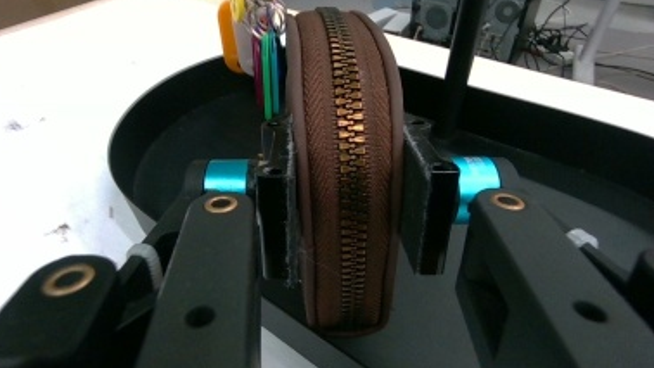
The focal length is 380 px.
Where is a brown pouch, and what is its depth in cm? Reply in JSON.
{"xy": [341, 82], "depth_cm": 9.3}
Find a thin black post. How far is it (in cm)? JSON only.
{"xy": [457, 59], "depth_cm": 17.9}
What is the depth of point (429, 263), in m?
0.089
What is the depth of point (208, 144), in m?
0.219
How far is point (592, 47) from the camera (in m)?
1.339
